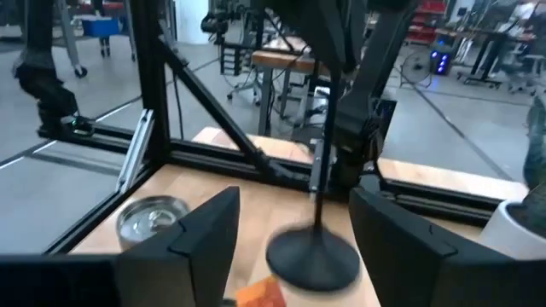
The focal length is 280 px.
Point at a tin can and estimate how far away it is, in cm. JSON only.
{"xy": [152, 213], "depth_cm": 30.1}
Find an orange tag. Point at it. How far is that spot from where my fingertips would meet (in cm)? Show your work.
Where the fingertips would meet: pixel (298, 198), depth ≈ 10.9 cm
Orange tag: pixel (260, 294), depth ≈ 21.6 cm
Forward = object depth - fingertip depth = 21.6 - 10.9 = 10.7 cm
Right of the fingertips ≈ -1.9 cm
Down from the fingertips ≈ 9.4 cm
Distance = √(forward² + right² + down²) = √(10.7² + (-1.9)² + 9.4²) = 14.4 cm
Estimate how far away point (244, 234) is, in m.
0.41
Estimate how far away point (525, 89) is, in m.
4.73
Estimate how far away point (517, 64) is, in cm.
467.1
